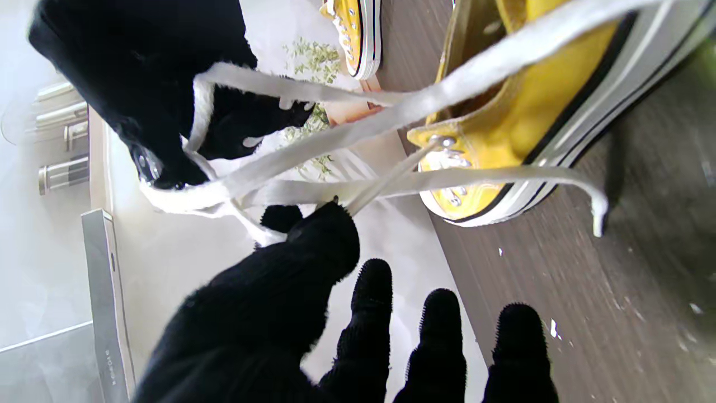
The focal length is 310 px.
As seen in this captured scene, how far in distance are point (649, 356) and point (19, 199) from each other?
893 millimetres

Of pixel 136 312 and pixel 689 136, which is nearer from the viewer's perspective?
pixel 689 136

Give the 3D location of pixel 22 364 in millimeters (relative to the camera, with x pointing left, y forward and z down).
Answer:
(570, 523, 257)

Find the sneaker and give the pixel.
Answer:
(521, 112)

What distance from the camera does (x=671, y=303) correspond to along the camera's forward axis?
111 mm

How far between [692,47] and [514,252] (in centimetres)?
16.5

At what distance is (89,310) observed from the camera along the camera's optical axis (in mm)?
528

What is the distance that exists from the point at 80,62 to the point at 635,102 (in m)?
0.195

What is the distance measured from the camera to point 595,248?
142 millimetres

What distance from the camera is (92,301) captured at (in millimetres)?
531

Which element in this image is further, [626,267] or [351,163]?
[351,163]

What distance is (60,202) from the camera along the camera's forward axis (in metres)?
0.570

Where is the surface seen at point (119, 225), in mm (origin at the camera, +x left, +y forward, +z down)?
(411, 551, 15)

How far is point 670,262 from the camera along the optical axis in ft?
0.351

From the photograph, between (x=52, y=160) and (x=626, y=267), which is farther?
(x=52, y=160)

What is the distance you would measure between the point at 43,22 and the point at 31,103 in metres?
0.762

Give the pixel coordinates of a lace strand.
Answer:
(314, 196)

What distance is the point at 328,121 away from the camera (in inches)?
21.00

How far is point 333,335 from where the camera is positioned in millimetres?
477
